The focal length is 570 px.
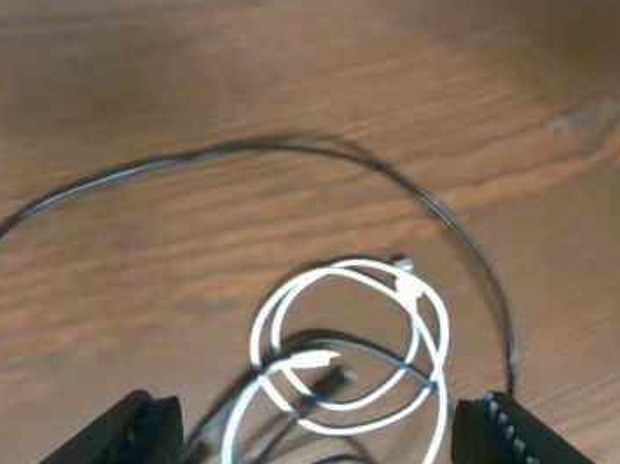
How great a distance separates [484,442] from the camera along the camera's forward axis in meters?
0.091

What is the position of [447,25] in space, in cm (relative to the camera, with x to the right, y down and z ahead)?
(10.6, -15.9, 43.2)

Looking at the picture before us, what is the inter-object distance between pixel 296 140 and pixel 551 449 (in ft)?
1.061

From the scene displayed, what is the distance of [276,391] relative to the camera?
34.4 cm

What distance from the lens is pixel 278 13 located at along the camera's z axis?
39.7 centimetres

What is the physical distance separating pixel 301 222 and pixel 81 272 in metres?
0.136

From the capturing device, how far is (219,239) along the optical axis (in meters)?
0.354

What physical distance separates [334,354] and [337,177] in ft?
0.384

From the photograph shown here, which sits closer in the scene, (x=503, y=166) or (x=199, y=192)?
(x=199, y=192)

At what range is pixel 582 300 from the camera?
0.411 meters

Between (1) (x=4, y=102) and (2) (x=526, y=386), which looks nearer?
(1) (x=4, y=102)

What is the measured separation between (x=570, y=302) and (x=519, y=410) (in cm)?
36.3

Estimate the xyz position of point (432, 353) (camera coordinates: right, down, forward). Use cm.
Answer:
(8.1, 8.0, 37.4)

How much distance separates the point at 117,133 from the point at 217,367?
0.510ft

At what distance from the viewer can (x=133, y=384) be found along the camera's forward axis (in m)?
0.325

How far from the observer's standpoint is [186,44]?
0.375m

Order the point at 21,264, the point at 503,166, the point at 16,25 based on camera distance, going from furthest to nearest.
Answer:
the point at 503,166 → the point at 16,25 → the point at 21,264

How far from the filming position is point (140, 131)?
35.6cm

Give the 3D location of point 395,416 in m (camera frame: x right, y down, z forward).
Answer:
(0.054, 0.116, 0.359)

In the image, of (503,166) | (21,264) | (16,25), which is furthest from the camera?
(503,166)

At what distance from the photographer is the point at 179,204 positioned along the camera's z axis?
1.156ft

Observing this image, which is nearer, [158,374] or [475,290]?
[158,374]

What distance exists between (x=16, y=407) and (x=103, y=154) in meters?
0.151
